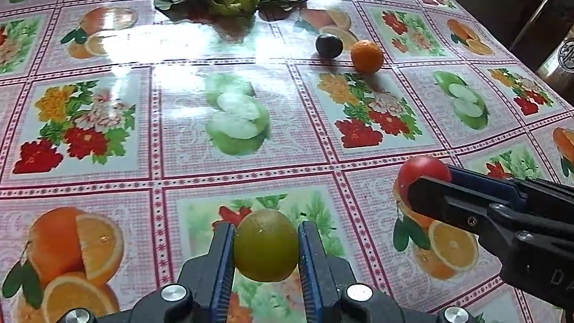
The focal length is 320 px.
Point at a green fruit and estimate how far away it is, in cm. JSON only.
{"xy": [265, 244], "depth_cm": 11.0}
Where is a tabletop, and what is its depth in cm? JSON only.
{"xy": [187, 97], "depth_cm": 25.2}
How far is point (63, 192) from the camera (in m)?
0.180
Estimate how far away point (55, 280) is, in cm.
14.4
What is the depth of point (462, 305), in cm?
17.2
